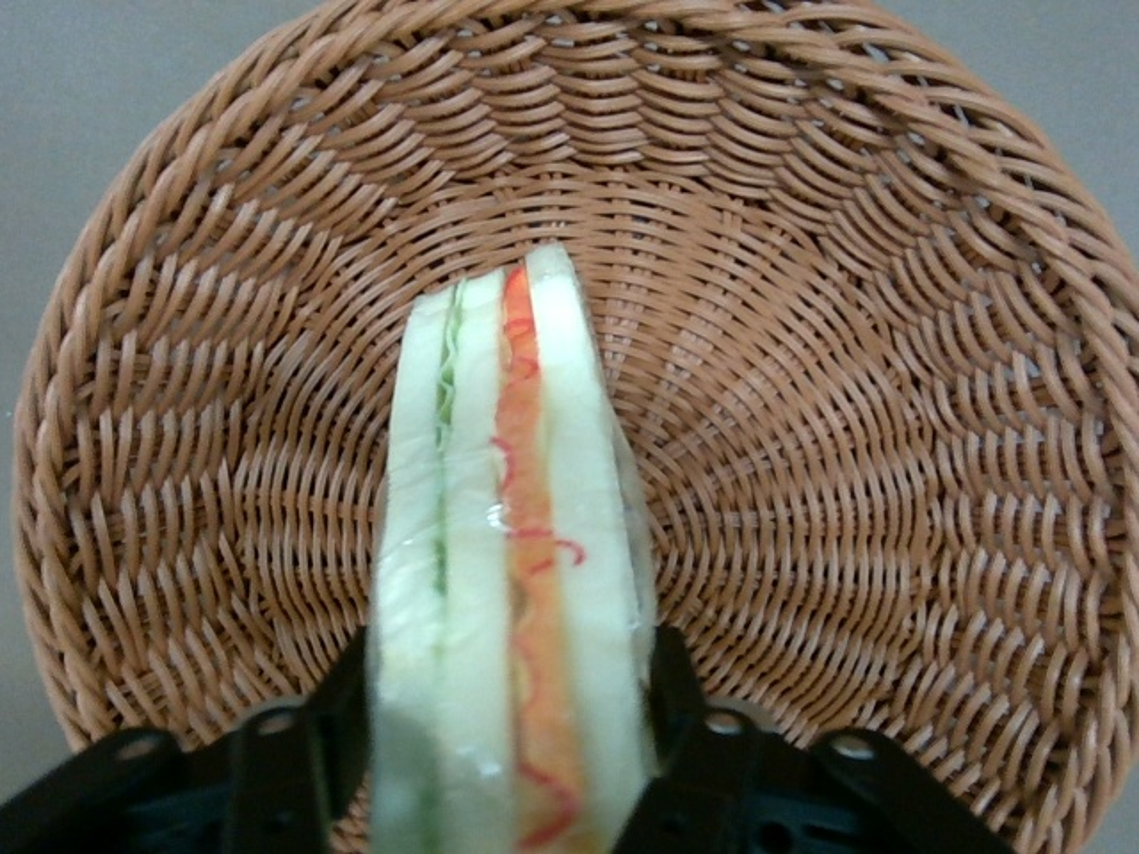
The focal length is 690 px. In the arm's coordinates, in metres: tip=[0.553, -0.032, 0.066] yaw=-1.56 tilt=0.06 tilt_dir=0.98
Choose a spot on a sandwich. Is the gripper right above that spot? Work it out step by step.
Sandwich: at (506, 588)
Where the gripper would land: (523, 657)
Offset right in the picture ≈ 0.001 m
Offset up in the picture ≈ 0.029 m
Picture right, in the arm's axes = (cos(yaw), sin(yaw)) = (cos(-1.56), sin(-1.56)) = (0.011, -1.000)
Picture up, in the arm's axes = (-sin(yaw), cos(yaw)) = (1.000, 0.011)
Move = offset right × picture right + offset up × picture up = 0.001 × (0.011, -1.000) + 0.029 × (1.000, 0.011) = (0.029, -0.001) m
Goal = tip + move = (0.553, -0.032) + (0.029, -0.001) = (0.582, -0.033) m
Distance to move = √(0.029² + (-0.001)²) = 0.029 m
Lined up (within 0.02 m)? 0.029 ≥ 0.02, so no
